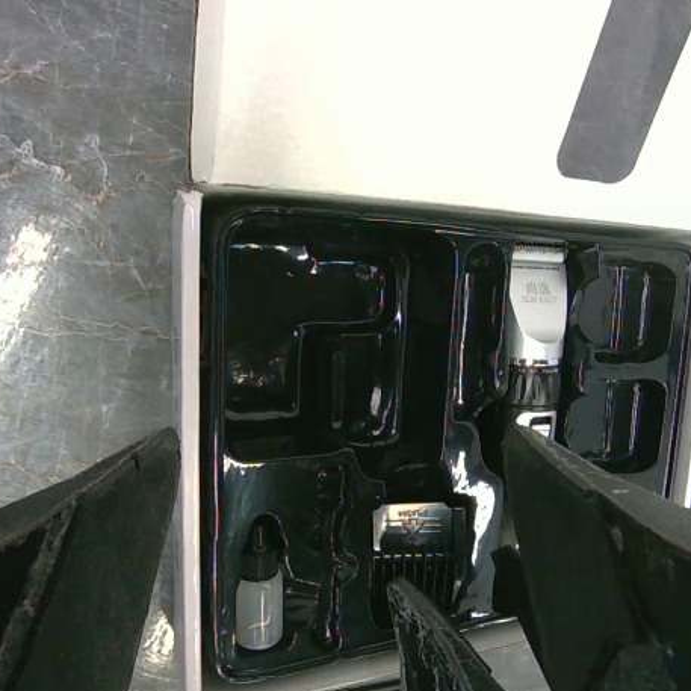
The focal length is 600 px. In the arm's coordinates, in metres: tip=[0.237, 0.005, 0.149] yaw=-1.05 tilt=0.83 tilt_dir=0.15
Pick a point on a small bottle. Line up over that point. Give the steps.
Small bottle: pixel (259, 616)
Spot straight below the gripper: (236, 374)
Error right in the picture ~ -0.001 m
Error up in the picture ~ -0.098 m
Picture right, in the arm's axes = (cos(yaw), sin(yaw)) = (cos(-1.05), sin(-1.05)) = (0.498, -0.867)
Picture up, in the arm's axes = (-sin(yaw), cos(yaw)) = (0.867, 0.498)
Move = error right * picture right + error up * picture up = -0.001 * (0.498, -0.867) + (-0.098) * (0.867, 0.498) = (-0.085, -0.048) m
Goal = tip + move = (0.237, 0.005) + (-0.085, -0.048) = (0.152, -0.043) m
Distance to move = sqrt((-0.085)**2 + (-0.048)**2) = 0.098 m
Lined up to begin with (within 0.02 m)? 0.098 >= 0.02, so no
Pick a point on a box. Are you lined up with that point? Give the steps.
Box: pixel (418, 106)
Spot straight below the gripper: (236, 374)
Error right in the picture ~ 0.054 m
Error up in the picture ~ 0.102 m
Picture right, in the arm's axes = (cos(yaw), sin(yaw)) = (cos(-1.05), sin(-1.05)) = (0.498, -0.867)
Picture up, in the arm's axes = (-sin(yaw), cos(yaw)) = (0.867, 0.498)
Move = error right * picture right + error up * picture up = 0.054 * (0.498, -0.867) + 0.102 * (0.867, 0.498) = (0.115, 0.004) m
Goal = tip + move = (0.237, 0.005) + (0.115, 0.004) = (0.352, 0.009) m
Distance to move = sqrt(0.115**2 + 0.004**2) = 0.115 m
Lined up (within 0.02 m)? 0.115 >= 0.02, so no
